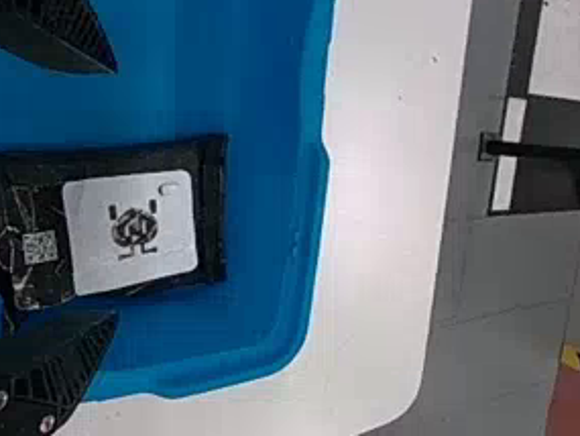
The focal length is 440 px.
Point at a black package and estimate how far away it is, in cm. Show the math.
Location: (104, 216)
Edges: (78, 151), (87, 294)
Span in pixels = sqrt((87 - 78)**2 + (294 - 151)**2) = 143 px
True span ~ 6.9 cm
Depth = focal length * true span / span in pixels = 440 * 6.9 / 143 = 21.2 cm
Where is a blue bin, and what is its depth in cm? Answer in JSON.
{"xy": [216, 13], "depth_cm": 25.6}
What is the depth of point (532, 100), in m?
1.604
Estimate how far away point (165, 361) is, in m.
0.211
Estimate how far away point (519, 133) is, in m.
1.602
